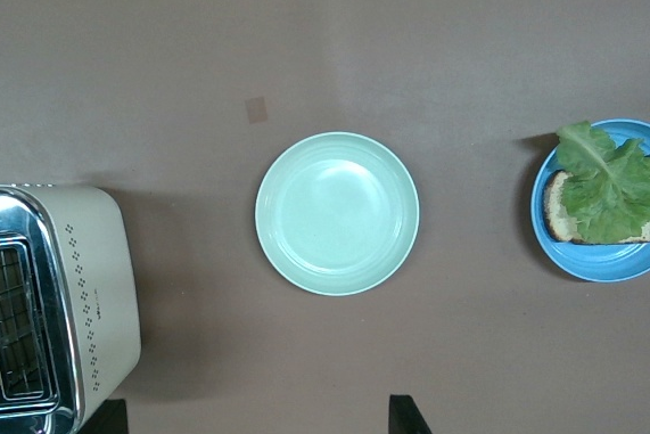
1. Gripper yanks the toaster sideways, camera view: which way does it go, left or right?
right
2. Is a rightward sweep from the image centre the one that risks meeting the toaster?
no
